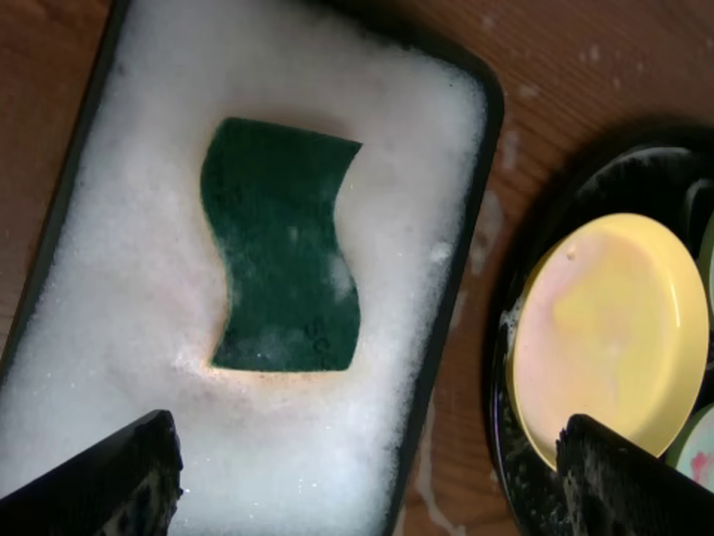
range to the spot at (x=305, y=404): 24 cm
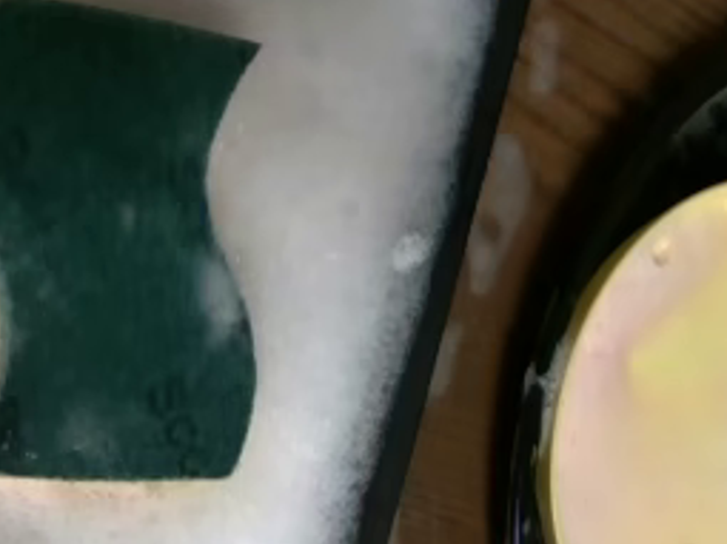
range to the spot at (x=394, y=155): 26 cm
